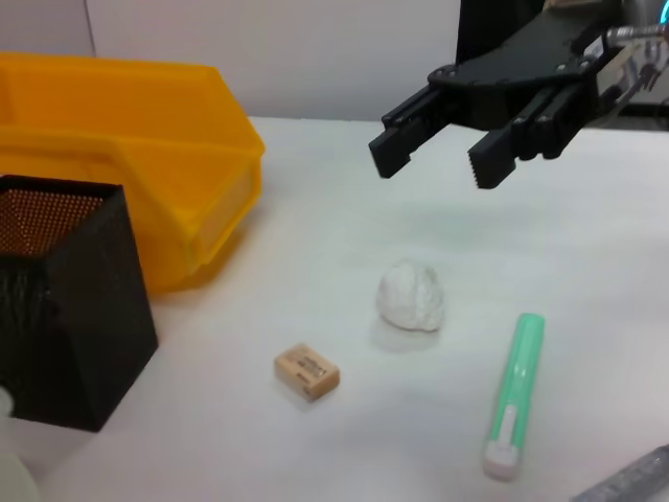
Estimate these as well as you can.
the spot at x=445, y=297 ↔ the spot at x=141, y=184 distance (inches) ... 8
depth reading for the spot at x=192, y=232 (inches) ... 15
which nearer the spot at x=608, y=274 or the spot at x=421, y=439 ... spot at x=421, y=439
depth at the spot at x=445, y=297 (inches) ... 17
camera-nearest of the spot at x=177, y=67 and the spot at x=376, y=327 ... spot at x=376, y=327
spatial distance the spot at x=177, y=67 to the spot at x=376, y=327 (inches) ... 9
sensor-to-spot at x=141, y=184 distance (inches) ... 14
